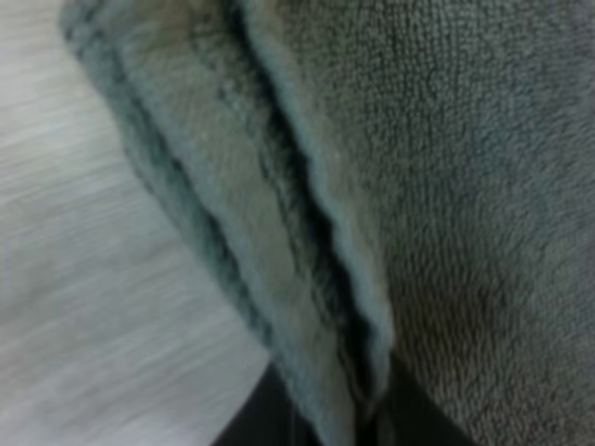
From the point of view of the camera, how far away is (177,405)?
116 mm

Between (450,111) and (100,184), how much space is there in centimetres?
7.0

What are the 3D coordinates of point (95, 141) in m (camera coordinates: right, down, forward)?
(-0.039, -0.017, 0.104)

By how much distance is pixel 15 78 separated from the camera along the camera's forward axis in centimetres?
9.8

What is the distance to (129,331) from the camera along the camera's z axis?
11.1 centimetres

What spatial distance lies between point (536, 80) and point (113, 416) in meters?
0.112

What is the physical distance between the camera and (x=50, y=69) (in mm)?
100

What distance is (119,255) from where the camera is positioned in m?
0.108

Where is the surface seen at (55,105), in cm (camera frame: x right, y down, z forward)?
(-4.5, -2.3, 10.1)

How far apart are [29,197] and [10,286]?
0.017 meters

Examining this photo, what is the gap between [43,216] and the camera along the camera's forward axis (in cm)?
10.3

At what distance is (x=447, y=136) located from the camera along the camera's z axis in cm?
11.7

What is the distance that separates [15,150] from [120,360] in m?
0.044

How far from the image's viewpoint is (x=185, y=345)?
11.5cm

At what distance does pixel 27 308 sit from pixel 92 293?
1.1 centimetres

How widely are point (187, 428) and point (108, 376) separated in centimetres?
2.0

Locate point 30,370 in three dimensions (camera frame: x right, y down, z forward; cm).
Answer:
(-5.3, 2.6, 10.7)

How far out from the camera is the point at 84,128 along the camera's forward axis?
0.338 ft
